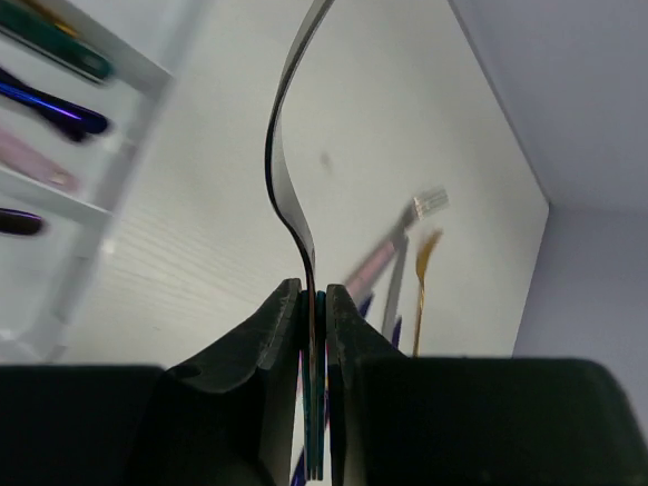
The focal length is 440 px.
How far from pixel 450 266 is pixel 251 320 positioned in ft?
1.61

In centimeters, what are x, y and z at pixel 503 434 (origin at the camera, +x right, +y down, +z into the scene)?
(1.3, 1.3, 3.0)

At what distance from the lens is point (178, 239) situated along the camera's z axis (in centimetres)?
27.8

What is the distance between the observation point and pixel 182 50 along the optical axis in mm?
263

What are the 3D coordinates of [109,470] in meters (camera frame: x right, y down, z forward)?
(-0.015, 0.016, 0.030)

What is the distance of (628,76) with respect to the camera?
1.755 feet

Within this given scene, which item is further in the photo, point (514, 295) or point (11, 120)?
point (514, 295)

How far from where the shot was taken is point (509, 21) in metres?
0.52

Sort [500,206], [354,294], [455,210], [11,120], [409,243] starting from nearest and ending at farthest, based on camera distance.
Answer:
[11,120] → [354,294] → [409,243] → [455,210] → [500,206]

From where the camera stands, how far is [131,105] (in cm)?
24.3

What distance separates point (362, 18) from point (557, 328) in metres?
0.69

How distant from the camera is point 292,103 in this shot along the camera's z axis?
0.33 meters

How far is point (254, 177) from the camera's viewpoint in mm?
315

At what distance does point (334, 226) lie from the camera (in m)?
0.39

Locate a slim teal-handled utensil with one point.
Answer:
(285,194)

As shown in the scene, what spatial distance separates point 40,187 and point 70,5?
0.276ft

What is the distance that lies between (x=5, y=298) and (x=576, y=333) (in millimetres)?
852

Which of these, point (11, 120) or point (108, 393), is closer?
point (108, 393)
